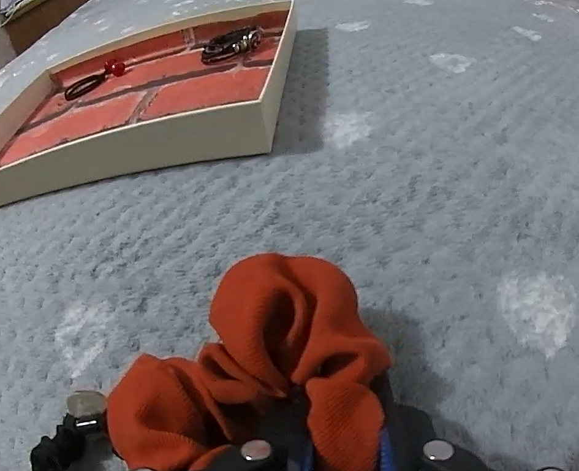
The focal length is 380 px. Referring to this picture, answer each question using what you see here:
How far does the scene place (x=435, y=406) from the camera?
108mm

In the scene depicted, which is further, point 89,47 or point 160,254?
point 89,47

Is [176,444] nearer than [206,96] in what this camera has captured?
Yes

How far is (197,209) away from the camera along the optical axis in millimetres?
192

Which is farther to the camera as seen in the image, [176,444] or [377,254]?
[377,254]

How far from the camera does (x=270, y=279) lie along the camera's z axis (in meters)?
0.100

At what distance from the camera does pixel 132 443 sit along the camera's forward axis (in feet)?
0.289

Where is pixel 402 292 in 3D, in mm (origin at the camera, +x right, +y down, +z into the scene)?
(43, 22, 139)

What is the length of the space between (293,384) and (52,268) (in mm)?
166

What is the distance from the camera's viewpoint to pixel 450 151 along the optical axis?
191 millimetres

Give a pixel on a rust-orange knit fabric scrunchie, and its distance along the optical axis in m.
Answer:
(282, 356), 0.098 m

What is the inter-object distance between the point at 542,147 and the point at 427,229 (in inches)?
4.20

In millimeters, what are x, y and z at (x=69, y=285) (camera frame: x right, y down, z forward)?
(-118, 22, 175)

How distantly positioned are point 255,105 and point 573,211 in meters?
0.171

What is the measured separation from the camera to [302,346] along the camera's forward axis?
0.099m

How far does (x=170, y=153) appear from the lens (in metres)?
0.213

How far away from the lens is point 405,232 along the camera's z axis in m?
0.159

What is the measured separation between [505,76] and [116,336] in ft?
1.033
